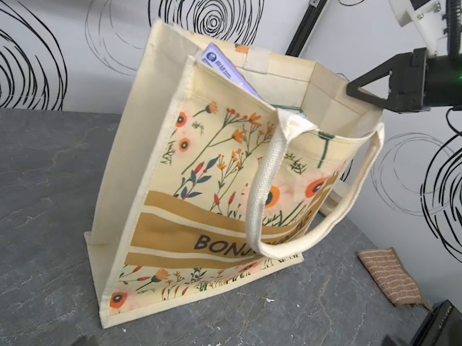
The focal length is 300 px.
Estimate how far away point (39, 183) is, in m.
0.47
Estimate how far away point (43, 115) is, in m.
0.58
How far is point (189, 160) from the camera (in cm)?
26.3
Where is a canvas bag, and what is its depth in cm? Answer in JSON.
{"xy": [215, 158], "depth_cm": 27.4}
